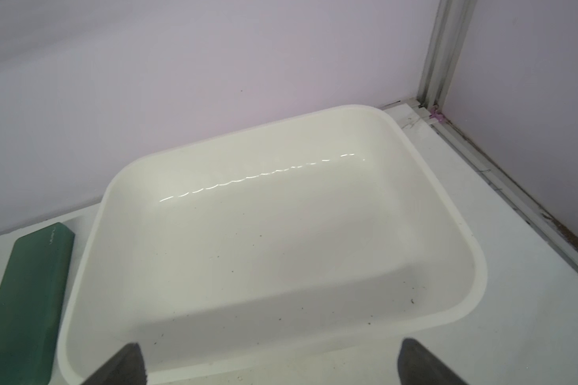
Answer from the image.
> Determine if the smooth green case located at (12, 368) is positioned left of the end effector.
Yes.
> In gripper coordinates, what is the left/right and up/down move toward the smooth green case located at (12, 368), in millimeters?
Move the gripper 260 mm left and 172 mm down.
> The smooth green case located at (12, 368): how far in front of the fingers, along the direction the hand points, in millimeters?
107 mm more.
